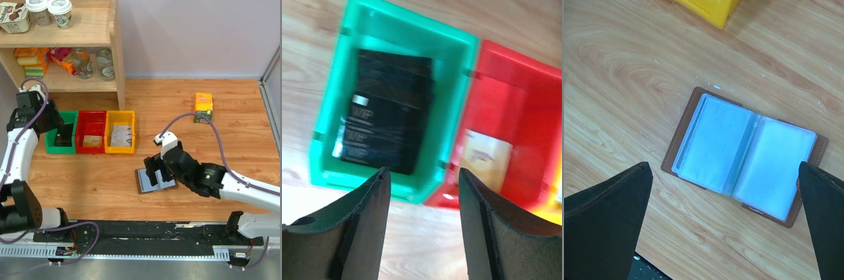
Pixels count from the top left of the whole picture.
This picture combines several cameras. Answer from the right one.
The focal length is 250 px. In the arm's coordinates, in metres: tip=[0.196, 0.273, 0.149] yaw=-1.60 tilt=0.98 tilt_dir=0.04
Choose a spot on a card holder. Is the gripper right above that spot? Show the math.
Card holder: pixel (742, 154)
Spot straight below the gripper: (732, 166)
Gap right in the image ~ 0.012 m
Gap up in the image ~ 0.013 m
Image right, in the arm's axes = (cos(yaw), sin(yaw)) = (cos(-1.60), sin(-1.60)) = (-0.029, -1.000)
Image up, in the arm's axes = (-sin(yaw), cos(yaw)) = (1.000, -0.029)
Move = gap right * image right + gap up * image up = 0.012 * (-0.029, -1.000) + 0.013 * (1.000, -0.029) = (0.013, -0.012) m
Target = tip + move = (0.196, 0.273) + (0.013, -0.012) = (0.209, 0.261) m
Length of the move = sqrt(0.013**2 + (-0.012)**2) = 0.018 m
Lined up (within 0.02 m)? 0.018 < 0.02, so yes
